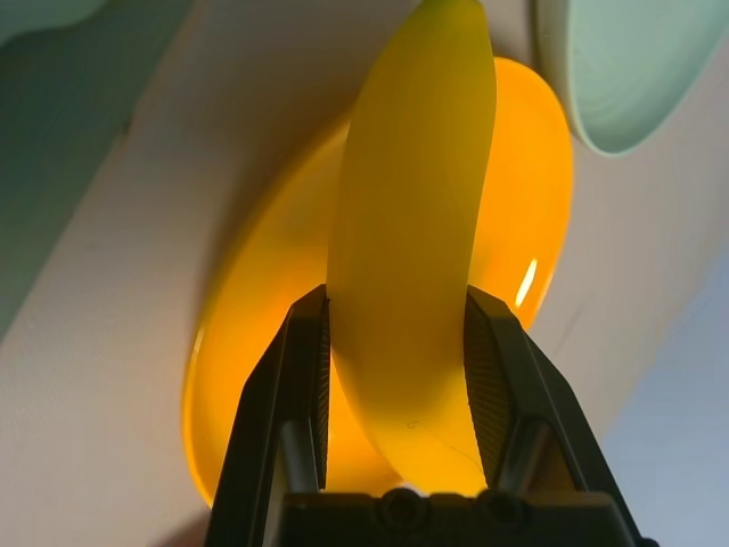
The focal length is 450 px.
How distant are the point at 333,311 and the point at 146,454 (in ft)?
0.307

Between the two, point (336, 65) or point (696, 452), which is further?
point (696, 452)

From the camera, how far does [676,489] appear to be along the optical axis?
58.9cm

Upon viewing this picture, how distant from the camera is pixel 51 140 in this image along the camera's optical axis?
0.100m

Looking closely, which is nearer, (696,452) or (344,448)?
(344,448)

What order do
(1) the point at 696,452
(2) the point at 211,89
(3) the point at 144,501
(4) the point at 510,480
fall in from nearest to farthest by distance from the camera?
(4) the point at 510,480, (2) the point at 211,89, (3) the point at 144,501, (1) the point at 696,452

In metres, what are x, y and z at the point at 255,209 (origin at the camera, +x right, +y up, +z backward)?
(-0.033, 0.020, -0.143)

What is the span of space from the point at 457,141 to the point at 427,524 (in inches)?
3.01

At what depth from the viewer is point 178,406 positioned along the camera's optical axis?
15.5cm

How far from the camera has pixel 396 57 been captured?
0.329 feet

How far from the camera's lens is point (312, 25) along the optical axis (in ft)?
0.424

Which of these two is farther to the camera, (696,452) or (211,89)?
(696,452)

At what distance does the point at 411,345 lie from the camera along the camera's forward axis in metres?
0.112

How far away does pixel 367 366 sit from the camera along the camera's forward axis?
115 millimetres

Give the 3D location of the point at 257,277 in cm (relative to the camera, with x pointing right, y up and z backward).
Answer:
(-3.4, -0.1, -15.3)

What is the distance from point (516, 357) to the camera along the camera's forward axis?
9.3cm

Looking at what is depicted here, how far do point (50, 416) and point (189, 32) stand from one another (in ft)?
0.369

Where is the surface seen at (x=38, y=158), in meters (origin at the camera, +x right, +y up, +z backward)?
(-0.072, 0.026, -0.100)

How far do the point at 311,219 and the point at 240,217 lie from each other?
0.025m

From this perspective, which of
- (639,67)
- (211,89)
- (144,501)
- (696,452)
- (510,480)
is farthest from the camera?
(696,452)

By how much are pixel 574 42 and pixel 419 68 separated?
151 millimetres

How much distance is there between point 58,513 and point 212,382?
61 millimetres

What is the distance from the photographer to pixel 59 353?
0.122m
